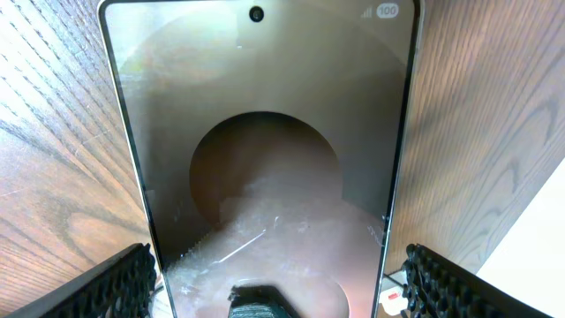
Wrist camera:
- Which way and how far, horizontally and vertically, to line the fingers up with the phone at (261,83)?
(A) 0.2 in left, then 2.3 in down
(B) 0.2 in left, then 2.3 in up
- (B) 0.2 in left, then 2.3 in up
- Guess how far the phone is from the lens.
(A) 4.2 in
(B) 2.5 in
(C) 6.8 in
(D) 11.2 in
- (B) 2.5 in
